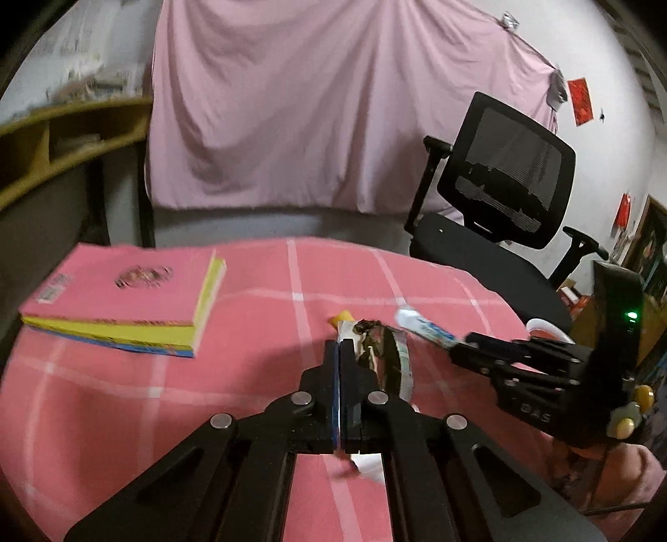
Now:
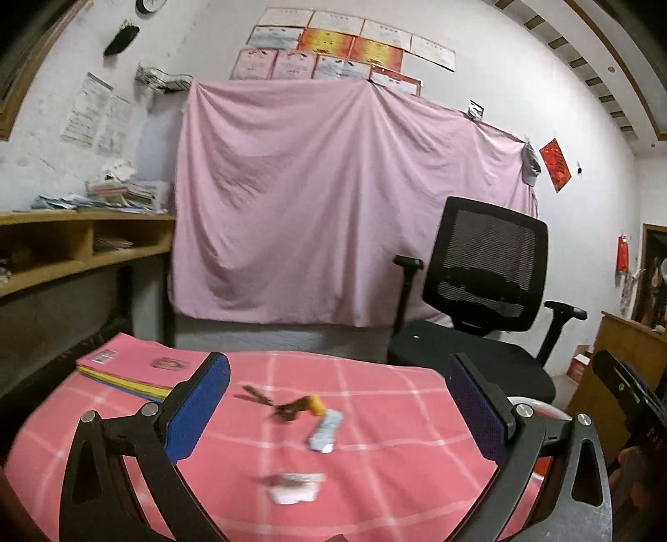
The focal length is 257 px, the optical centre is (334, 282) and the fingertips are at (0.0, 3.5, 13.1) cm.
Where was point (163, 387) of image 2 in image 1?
[135, 321]
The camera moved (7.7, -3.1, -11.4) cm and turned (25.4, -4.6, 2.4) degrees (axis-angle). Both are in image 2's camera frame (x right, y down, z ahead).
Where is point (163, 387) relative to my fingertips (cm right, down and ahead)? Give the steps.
Same point in image 1: (135, 321)
Lens distortion: too large to triangulate
Depth by eye ≈ 24.1 cm
Right of the camera ≈ -20.9 cm
Down from the camera ≈ 12.8 cm
Offset = (right, down, depth) - fingertips = (-20.9, 12.8, 24.1) - (0.0, 3.5, 13.1) = (-20.9, 9.3, 11.0) cm
Between the fingers? no
